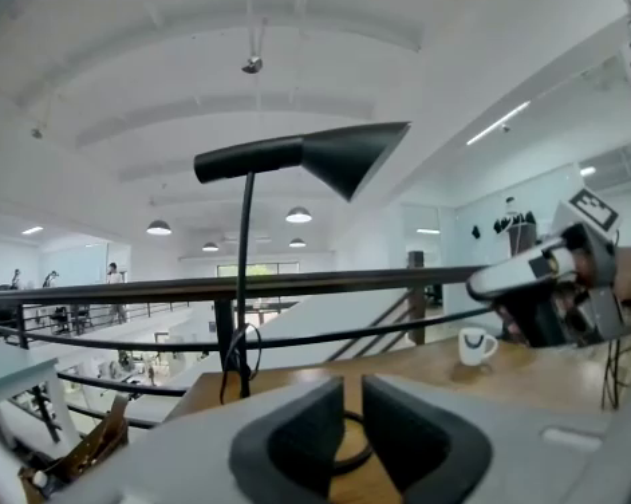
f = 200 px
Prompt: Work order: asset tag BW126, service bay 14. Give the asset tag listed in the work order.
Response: The asset tag is BW126.

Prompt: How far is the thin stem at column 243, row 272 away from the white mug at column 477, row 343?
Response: roughly 24.0 inches

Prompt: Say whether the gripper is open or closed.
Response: Open, with a narrow gap

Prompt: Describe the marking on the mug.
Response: A dark, curved, smile-like mark

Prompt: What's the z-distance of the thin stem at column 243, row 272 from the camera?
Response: Approximately 11.4 inches.

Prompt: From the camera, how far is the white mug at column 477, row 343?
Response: The depth is 16.4 inches.

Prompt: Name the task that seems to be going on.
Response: Possibly reaching towards a desk lamp

